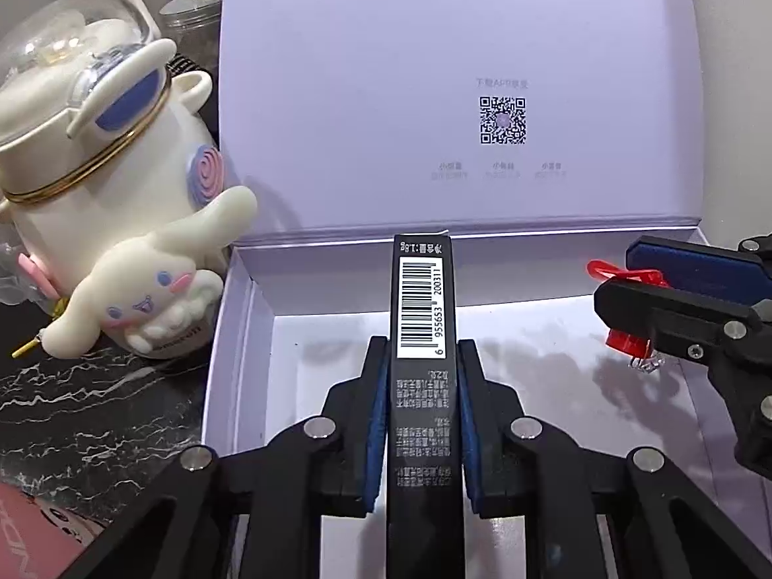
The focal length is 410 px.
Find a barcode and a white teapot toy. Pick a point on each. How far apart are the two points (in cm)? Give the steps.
Barcode: at (421, 312), depth: about 11.1 cm
White teapot toy: at (98, 157), depth: about 9.2 cm
Gap across the image: about 10.7 cm
Depth gap = 11.1 - 9.2 = 1.9 cm
Distance = sqrt(gap across the image^2 + depth gap^2) = sqrt(10.7^2 + 1.9^2) = 10.9 cm
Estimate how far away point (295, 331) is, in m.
0.188
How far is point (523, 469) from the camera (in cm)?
7.1
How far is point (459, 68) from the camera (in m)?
0.145
